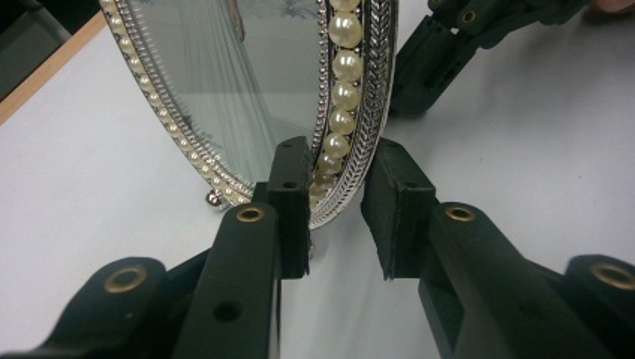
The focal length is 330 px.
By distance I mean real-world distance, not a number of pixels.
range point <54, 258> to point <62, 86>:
0.199 metres
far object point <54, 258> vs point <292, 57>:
Point <54, 258>
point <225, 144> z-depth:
0.142 metres
